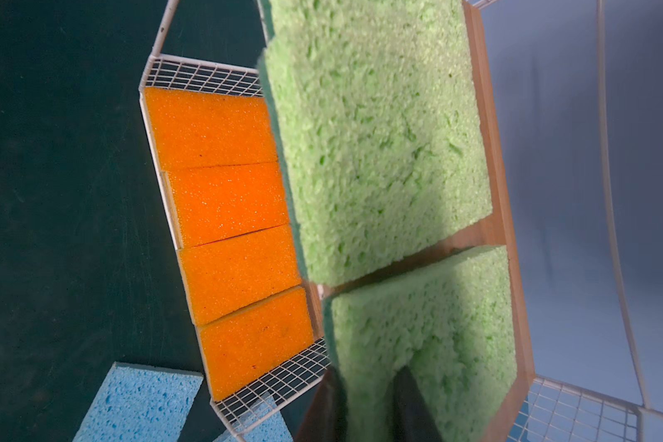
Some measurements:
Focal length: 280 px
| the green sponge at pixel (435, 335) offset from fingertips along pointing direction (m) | 0.013 |
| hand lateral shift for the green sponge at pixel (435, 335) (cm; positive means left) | -2.9 |
